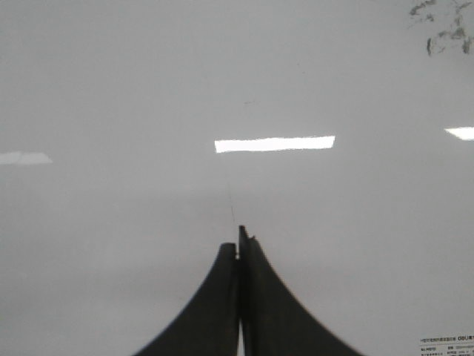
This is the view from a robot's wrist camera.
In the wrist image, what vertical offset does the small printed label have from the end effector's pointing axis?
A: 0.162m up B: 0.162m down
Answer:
B
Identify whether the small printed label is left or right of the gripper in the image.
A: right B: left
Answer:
A
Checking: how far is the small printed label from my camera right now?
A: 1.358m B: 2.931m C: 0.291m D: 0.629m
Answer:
C
